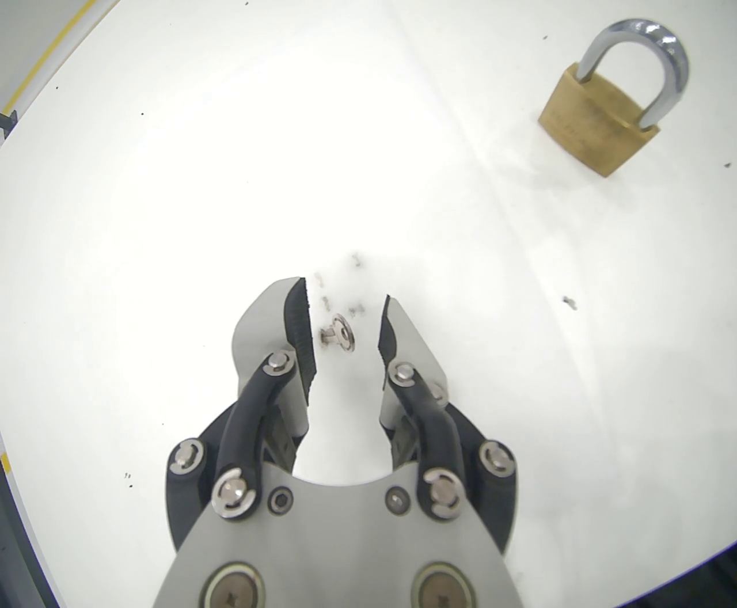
depth of pixel (x=479, y=316):
13.3 cm
the small silver key @ (x=340, y=336) z distance from camera:
14.5 cm
farthest of the brass padlock @ (x=604, y=115) and pixel (x=243, y=159):
Pixel (x=243, y=159)
pixel (x=338, y=87)-pixel (x=143, y=237) closer to camera:
Pixel (x=338, y=87)
foreground pick, pixel (x=155, y=534) vs pixel (x=76, y=121):
Pixel (x=155, y=534)
